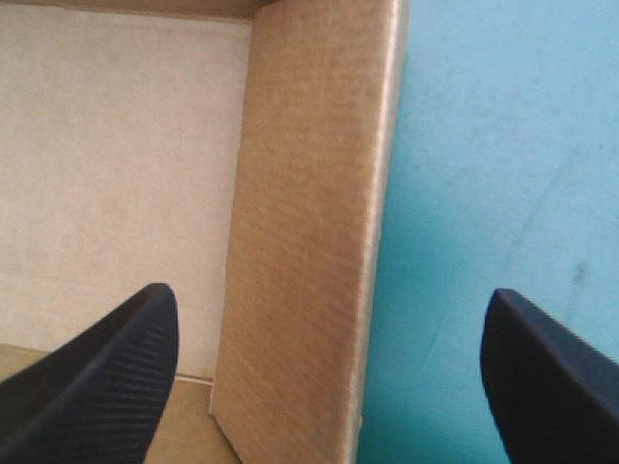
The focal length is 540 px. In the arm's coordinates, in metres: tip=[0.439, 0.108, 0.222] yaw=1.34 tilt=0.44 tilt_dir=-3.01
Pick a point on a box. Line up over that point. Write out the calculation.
Box: at (186, 109)
Where the gripper would land: (371, 265)
Offset right in the picture ≈ -0.092 m
Offset up in the picture ≈ 0.074 m
Picture right, in the arm's axes = (cos(yaw), sin(yaw)) = (cos(1.34), sin(1.34)) = (0.229, 0.973)
Picture up, in the arm's axes = (-sin(yaw), cos(yaw)) = (-0.973, 0.229)
Move = offset right * picture right + offset up * picture up = -0.092 * (0.229, 0.973) + 0.074 * (-0.973, 0.229) = (-0.093, -0.073) m
Goal = tip + move = (0.439, 0.108) + (-0.093, -0.073) = (0.346, 0.035) m
Length of the move = sqrt((-0.093)^2 + (-0.073)^2) = 0.118 m
Lined up to begin with (within 0.02 m)? 0.118 >= 0.02, so no
